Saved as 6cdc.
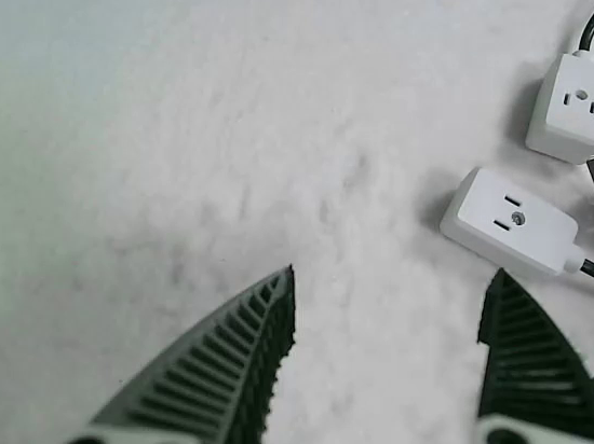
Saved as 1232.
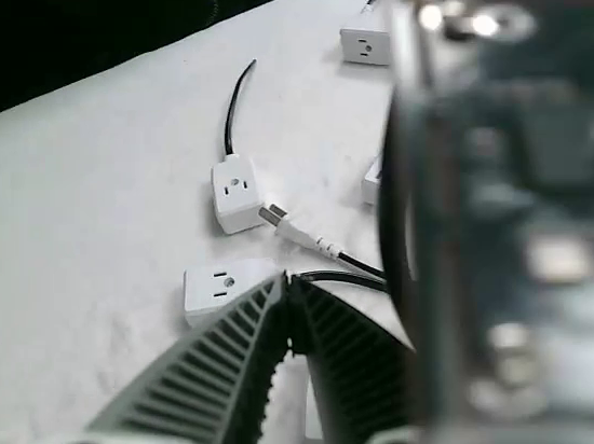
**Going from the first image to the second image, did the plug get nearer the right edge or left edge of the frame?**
Left edge.

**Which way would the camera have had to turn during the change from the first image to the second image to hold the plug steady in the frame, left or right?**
Left.

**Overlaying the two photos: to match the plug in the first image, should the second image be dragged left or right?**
Right.

